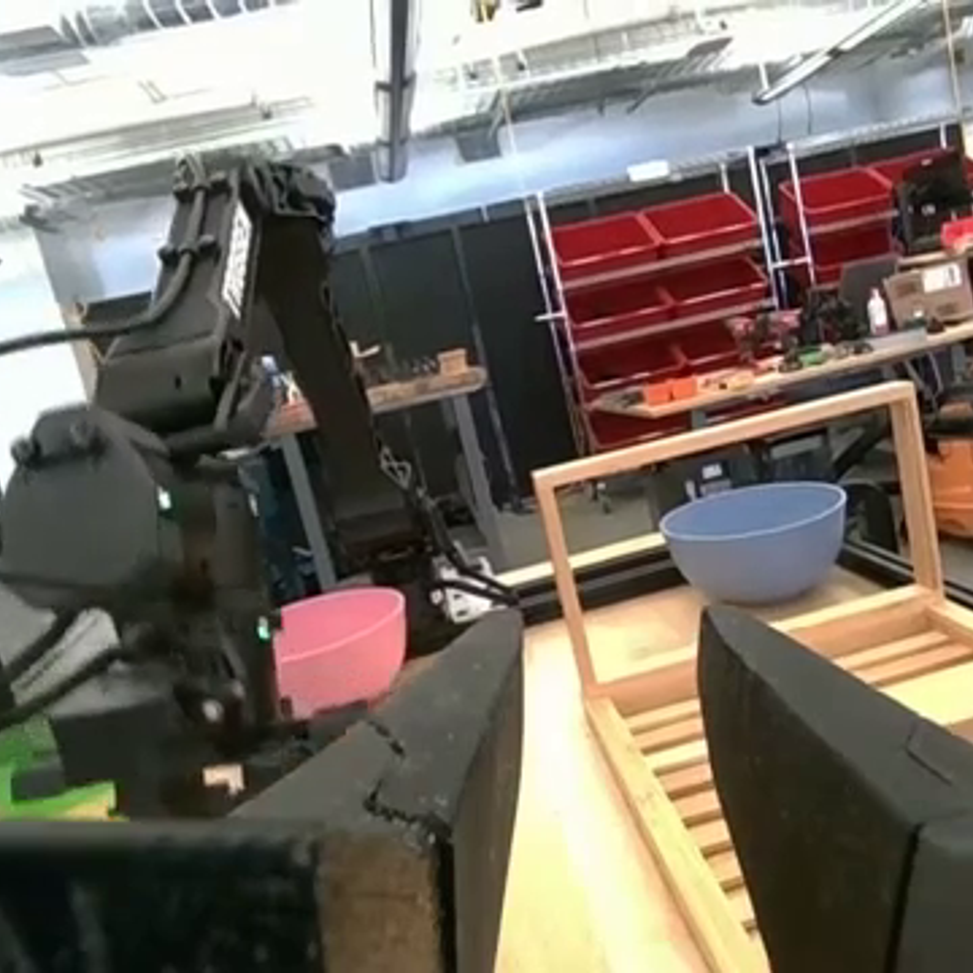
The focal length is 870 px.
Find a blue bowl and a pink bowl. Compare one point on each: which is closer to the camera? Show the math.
Blue bowl: pixel (755, 536), depth ≈ 65.8 cm
Pink bowl: pixel (336, 612), depth ≈ 73.9 cm
Comparison: 65.8 < 73.9
Closer: blue bowl
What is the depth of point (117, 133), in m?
4.309
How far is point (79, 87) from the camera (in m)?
4.016
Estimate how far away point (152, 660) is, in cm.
35.5
